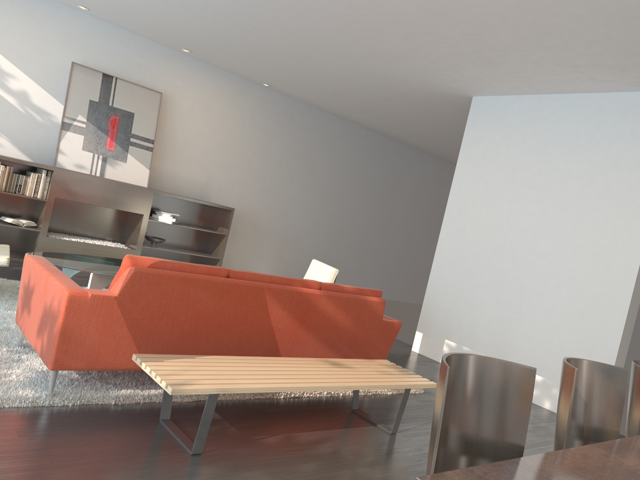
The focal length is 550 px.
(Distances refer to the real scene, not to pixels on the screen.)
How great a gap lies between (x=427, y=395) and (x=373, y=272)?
6.30 metres

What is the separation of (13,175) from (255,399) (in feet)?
14.5

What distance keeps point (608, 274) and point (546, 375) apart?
1149 mm

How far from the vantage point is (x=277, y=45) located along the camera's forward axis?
255 inches

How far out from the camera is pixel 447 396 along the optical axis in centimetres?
167

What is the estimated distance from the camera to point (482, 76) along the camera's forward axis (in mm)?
5845

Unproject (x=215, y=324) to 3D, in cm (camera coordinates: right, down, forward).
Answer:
(-64, 54, 339)

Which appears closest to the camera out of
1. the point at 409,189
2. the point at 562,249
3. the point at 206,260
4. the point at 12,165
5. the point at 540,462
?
the point at 540,462

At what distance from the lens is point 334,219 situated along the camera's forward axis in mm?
10220

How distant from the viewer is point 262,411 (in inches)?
140

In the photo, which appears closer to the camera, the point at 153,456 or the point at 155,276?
the point at 153,456

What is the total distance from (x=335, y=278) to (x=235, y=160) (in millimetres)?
3708

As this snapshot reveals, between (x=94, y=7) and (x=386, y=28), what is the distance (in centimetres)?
377

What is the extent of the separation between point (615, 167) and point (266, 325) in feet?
12.4

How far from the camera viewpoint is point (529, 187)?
591 centimetres

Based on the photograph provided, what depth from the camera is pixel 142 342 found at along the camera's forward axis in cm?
314

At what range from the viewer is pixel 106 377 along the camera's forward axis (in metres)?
3.40

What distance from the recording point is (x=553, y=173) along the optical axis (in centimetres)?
573

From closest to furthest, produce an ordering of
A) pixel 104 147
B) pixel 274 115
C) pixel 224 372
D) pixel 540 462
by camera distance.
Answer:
pixel 540 462
pixel 224 372
pixel 104 147
pixel 274 115

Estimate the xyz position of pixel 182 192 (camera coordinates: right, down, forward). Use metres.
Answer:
(-2.05, -0.63, 8.26)

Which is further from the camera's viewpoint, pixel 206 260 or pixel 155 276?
pixel 206 260

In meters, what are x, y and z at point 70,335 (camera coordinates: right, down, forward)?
(-1.29, 0.52, 2.88)

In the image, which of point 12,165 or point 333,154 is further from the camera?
point 333,154
